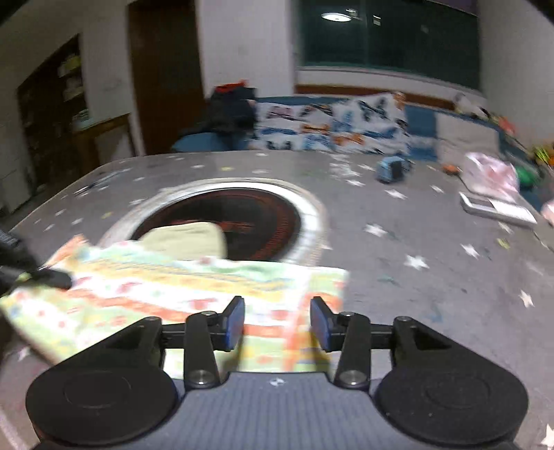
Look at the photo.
Operator: The flat white box: more than 50 cm from the lens or not? Write absent for anything that's not in the picture.
Robot: Nope
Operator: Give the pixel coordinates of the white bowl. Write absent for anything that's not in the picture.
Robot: absent
Operator: Taking depth into account, what's the distance between the spot at pixel (334,43) and the garment at (166,287)? I need it in cm. Roughly is fine. Write absent for anything that's not in the picture.
Robot: 288
